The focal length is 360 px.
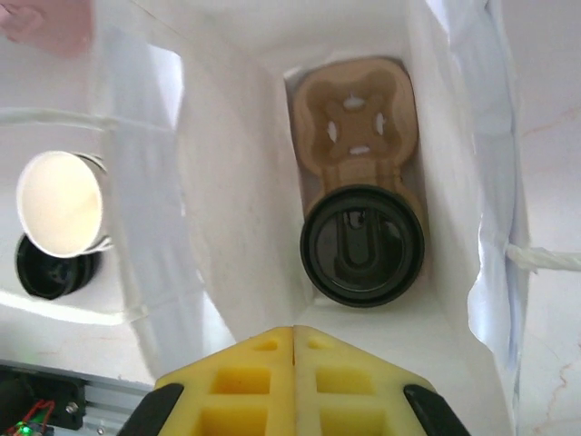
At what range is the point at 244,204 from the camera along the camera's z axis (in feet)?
0.796

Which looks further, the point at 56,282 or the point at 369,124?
the point at 56,282

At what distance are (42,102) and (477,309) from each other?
0.548 m

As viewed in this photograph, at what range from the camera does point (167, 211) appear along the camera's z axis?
0.543 ft

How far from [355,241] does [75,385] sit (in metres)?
0.453

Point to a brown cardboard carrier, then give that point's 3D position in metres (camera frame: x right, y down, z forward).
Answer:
(356, 127), at (0.068, -0.091, 0.360)

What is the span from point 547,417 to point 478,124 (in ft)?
1.177

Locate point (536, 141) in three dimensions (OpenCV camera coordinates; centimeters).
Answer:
(22.6, -7.0, 32.2)

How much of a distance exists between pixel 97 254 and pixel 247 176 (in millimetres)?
310

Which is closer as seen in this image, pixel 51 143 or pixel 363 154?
pixel 363 154

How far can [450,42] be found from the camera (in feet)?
0.435

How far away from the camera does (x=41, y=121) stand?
0.467m

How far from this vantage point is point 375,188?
25.2 centimetres

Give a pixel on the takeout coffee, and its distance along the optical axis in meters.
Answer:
[363, 246], 0.247 meters

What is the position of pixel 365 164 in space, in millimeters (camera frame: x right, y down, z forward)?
(70, -48, 325)

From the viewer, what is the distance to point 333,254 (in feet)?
0.832

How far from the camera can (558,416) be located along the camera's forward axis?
33.5 centimetres

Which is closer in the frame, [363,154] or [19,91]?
[363,154]

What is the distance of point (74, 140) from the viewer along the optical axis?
0.455m
